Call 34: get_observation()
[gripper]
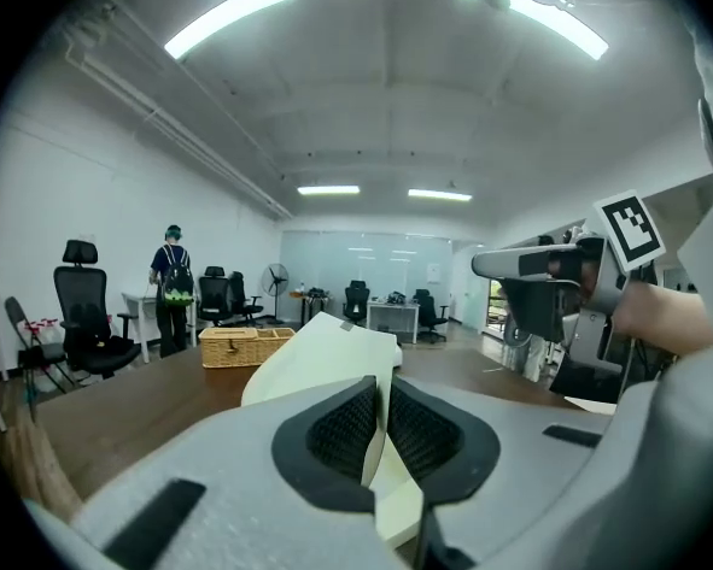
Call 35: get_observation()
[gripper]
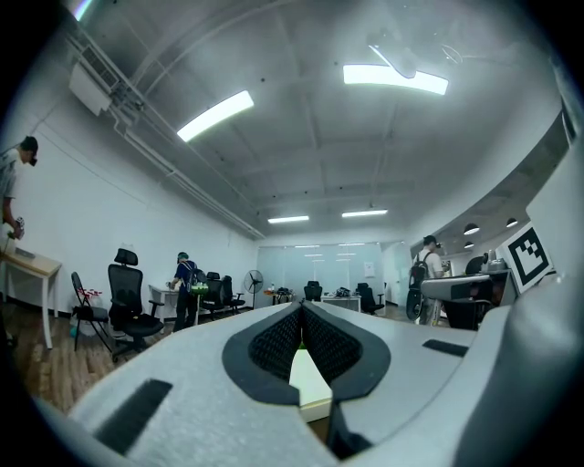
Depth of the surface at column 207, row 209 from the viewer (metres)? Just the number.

3.3

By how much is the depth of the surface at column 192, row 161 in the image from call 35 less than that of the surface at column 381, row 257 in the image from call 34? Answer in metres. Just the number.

1.6

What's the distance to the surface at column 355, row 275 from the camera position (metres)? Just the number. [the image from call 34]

4.3

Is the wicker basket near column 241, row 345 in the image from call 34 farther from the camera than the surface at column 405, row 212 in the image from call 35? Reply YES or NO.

NO

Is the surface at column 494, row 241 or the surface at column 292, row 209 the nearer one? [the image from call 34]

surface at column 494, row 241

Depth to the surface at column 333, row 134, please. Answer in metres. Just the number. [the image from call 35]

2.4

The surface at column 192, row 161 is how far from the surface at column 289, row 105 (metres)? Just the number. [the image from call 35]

2.6

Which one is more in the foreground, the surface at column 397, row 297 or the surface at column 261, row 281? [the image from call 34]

surface at column 397, row 297

